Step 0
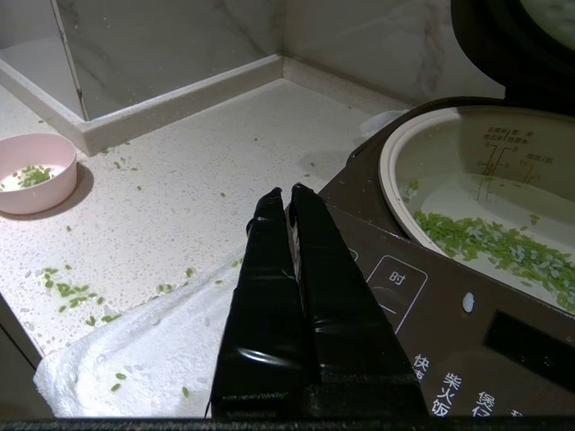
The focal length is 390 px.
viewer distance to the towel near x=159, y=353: 31.7 cm
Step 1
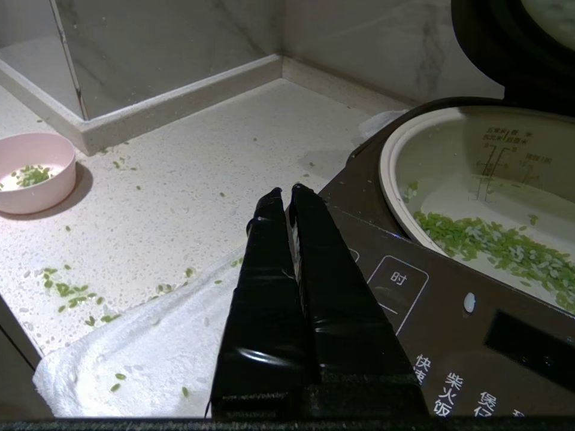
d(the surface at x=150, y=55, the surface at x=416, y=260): 50.9 cm
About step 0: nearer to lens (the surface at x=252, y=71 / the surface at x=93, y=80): the surface at x=93, y=80
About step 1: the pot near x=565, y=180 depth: 35.2 cm
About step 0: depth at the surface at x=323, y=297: 8.6 cm
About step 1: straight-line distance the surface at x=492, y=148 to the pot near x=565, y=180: 6.7 cm
